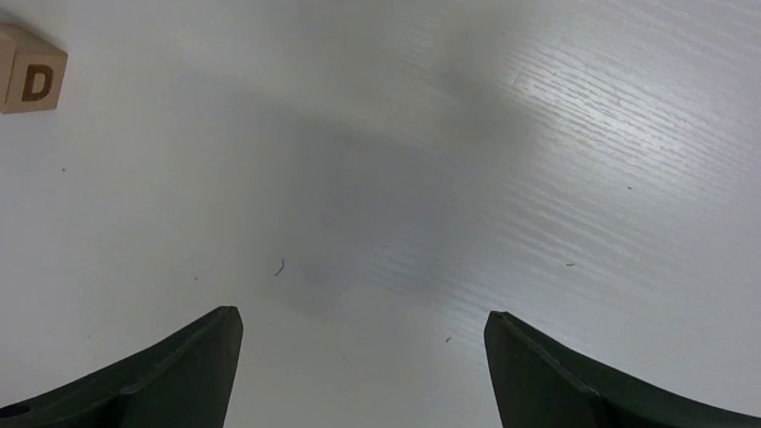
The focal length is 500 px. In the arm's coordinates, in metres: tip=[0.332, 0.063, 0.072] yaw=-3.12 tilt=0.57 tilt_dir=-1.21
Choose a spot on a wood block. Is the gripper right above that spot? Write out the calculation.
Wood block: pixel (38, 69)
Spot straight below the gripper: (400, 240)
Offset right in the image ≈ -0.166 m
Offset up in the image ≈ 0.078 m
Image right, in the arm's axes = (cos(yaw), sin(yaw)) = (cos(-3.12), sin(-3.12)) = (-1.000, -0.022)
Image up, in the arm's axes = (-sin(yaw), cos(yaw)) = (0.022, -1.000)
Move = offset right × image right + offset up × image up = -0.166 × (-1.000, -0.022) + 0.078 × (0.022, -1.000) = (0.168, -0.074) m
Target = tip + move = (0.332, 0.063) + (0.168, -0.074) = (0.500, -0.011) m
Distance to move = √(0.168² + (-0.074)²) = 0.184 m
Lined up (within 0.02 m)? 0.184 ≥ 0.02, so no
